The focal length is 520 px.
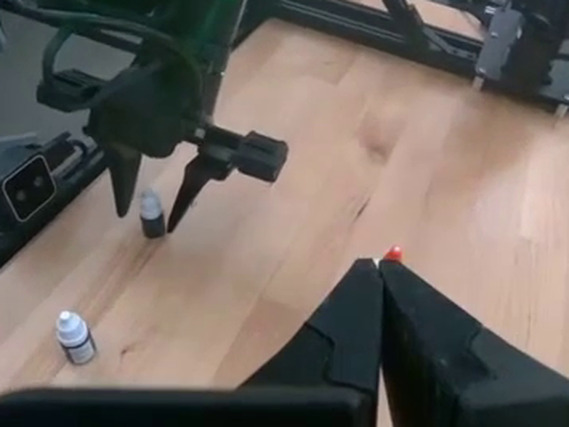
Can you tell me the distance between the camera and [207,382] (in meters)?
0.361

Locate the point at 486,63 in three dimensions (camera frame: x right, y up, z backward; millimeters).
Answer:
(255, 189, -629)

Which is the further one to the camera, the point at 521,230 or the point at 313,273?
the point at 521,230

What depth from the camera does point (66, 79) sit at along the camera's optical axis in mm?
376

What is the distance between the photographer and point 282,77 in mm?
621

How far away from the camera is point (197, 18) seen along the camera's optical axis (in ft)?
1.108

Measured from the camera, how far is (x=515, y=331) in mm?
402

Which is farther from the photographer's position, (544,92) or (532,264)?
(544,92)

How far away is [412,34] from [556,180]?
26.2 cm

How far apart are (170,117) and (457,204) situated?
0.288 m

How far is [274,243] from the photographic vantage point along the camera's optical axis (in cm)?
44.8

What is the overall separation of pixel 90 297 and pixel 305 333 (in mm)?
363

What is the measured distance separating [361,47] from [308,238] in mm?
348

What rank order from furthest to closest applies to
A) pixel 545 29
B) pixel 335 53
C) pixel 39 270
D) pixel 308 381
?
pixel 335 53
pixel 545 29
pixel 39 270
pixel 308 381

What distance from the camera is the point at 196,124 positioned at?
0.373m

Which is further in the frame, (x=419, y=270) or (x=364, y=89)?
(x=364, y=89)

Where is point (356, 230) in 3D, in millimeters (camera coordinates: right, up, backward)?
(66, -15, -464)

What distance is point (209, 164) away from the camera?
0.386 meters

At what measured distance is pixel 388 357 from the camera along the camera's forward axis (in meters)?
0.092

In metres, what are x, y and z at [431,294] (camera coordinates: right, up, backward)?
(0.025, -0.014, -0.086)

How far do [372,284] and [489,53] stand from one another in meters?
0.632

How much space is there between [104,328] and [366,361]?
1.166ft

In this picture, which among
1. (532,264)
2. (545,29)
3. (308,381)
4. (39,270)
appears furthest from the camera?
(545,29)
